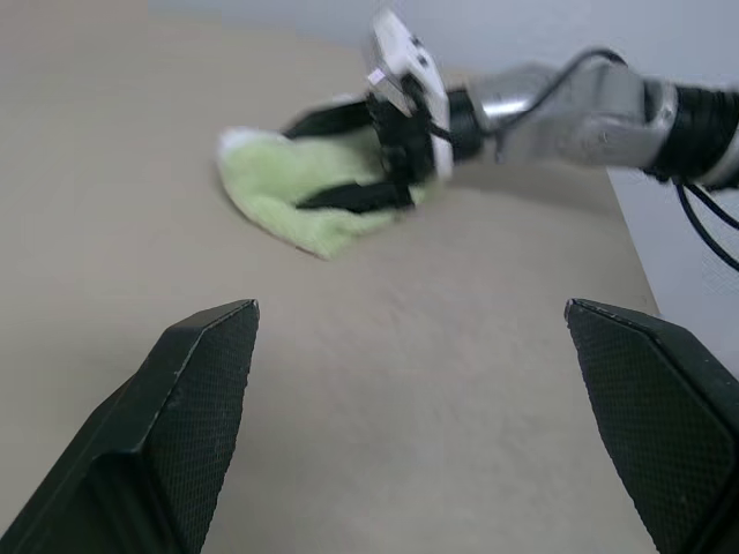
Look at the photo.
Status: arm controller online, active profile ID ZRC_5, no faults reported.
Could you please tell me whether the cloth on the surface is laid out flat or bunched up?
Bunched up
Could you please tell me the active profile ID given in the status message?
ZRC_5
Less than 20 inches from the camera: is that where the bunched towel at column 283, row 192 is? True or false?
true
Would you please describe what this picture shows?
Seen between two dark textured gripper fingers in the foreground, another robot arm with a black gripper is handling a pale green cloth on a beige surface.
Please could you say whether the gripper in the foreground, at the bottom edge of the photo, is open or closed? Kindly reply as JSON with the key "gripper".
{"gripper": "open"}
